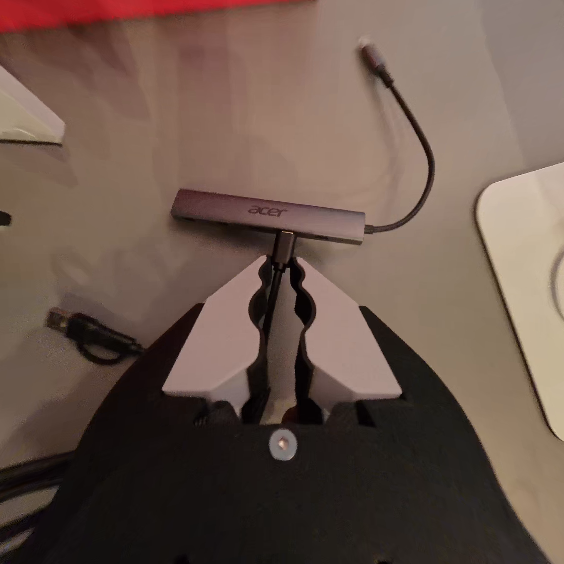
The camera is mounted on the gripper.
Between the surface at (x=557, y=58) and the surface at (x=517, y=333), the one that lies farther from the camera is the surface at (x=557, y=58).
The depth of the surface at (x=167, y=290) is 0.158 m.
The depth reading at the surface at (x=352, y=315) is 0.089 m.
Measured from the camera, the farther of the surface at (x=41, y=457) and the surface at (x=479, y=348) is the surface at (x=479, y=348).
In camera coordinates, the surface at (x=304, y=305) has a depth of 0.102 m.
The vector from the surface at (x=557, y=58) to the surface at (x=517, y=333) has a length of 0.264 m.
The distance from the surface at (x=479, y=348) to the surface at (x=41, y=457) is 0.309 m.
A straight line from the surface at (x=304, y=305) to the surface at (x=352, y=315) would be 0.021 m long.
